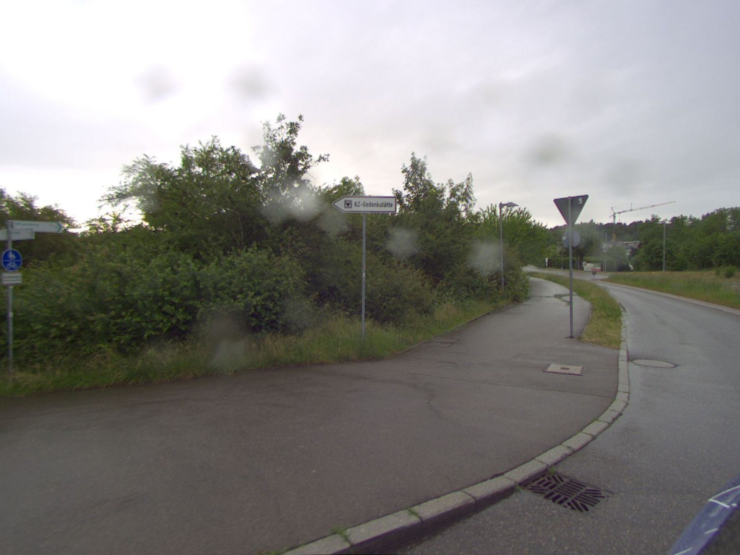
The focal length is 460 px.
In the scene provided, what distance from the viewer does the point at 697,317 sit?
16.3 metres

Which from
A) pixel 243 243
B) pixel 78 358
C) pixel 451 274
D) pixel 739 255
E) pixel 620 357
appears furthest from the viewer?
pixel 739 255

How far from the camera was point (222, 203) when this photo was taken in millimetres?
12239

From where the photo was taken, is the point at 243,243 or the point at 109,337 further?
the point at 243,243

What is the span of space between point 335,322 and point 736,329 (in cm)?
1087

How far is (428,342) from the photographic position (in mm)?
11189

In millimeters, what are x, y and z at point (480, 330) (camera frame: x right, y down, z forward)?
(3014, 1403, 12673)

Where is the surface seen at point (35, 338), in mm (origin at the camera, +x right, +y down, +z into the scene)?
(-6346, 1116, 8520)

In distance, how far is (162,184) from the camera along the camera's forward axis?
15.8 meters

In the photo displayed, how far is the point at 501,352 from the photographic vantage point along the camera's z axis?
9275 mm

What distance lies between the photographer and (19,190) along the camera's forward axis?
13461mm

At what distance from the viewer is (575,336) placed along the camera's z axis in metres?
10.7

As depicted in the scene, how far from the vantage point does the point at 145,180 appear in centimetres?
1581

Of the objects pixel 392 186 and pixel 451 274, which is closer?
pixel 451 274

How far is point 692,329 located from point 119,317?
46.8 ft

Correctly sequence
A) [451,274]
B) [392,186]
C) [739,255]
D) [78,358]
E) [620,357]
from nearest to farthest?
[620,357]
[78,358]
[451,274]
[392,186]
[739,255]

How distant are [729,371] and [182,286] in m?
10.1

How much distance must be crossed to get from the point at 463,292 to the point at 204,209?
11.0 metres

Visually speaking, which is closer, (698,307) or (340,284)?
(340,284)

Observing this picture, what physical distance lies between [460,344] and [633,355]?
11.3 feet

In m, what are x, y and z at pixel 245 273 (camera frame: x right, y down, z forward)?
(-2.62, -0.09, 9.56)

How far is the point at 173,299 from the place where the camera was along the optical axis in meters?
9.44

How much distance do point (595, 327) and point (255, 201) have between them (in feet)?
29.3
